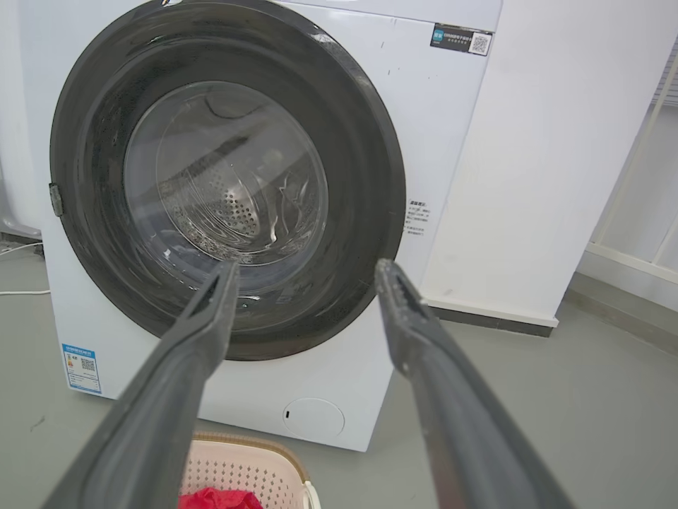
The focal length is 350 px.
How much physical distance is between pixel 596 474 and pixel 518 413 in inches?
7.26

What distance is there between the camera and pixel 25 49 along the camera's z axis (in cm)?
41.1

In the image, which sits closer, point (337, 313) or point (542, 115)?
point (337, 313)

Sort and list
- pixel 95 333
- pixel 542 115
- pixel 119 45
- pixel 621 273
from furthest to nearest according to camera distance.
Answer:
pixel 621 273, pixel 542 115, pixel 95 333, pixel 119 45

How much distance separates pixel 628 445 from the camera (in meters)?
0.881

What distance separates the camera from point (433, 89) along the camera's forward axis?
43.9cm

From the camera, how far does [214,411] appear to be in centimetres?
67.6

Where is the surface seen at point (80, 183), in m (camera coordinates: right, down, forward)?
(-0.374, -0.103, 0.462)

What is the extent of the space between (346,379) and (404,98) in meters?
0.464

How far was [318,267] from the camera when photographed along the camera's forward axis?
0.504 m

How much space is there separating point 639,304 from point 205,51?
1851 mm

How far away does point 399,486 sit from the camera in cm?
68.6

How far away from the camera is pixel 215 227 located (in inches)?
21.74

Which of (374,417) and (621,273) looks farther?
(621,273)

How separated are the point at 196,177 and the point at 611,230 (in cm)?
161.9

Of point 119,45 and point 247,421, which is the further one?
point 247,421

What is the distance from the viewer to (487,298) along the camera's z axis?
4.003 ft

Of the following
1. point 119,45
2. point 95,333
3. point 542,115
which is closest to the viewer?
point 119,45

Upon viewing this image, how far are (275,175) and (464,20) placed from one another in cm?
30.3

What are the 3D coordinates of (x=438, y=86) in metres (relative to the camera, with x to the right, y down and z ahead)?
(0.121, -0.207, 0.439)

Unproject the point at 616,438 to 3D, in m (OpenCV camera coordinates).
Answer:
(0.679, 0.452, 0.897)

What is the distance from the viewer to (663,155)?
1.338 meters

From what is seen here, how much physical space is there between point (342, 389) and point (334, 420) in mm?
81
